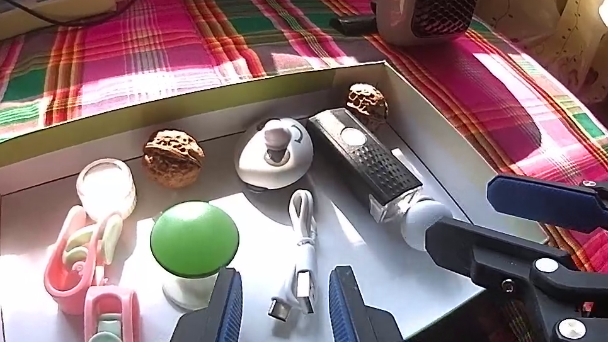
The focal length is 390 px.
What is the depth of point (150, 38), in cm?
29.1
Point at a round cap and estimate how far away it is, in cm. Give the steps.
Location: (194, 240)
Edge pixels: (150, 239), (239, 239)
Span in pixels = 239 - 150 = 89 px
True span ~ 3.3 cm
Depth = focal length * true span / span in pixels = 390 * 3.3 / 89 = 14.5 cm
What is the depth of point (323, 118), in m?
0.20
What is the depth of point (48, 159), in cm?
17.2
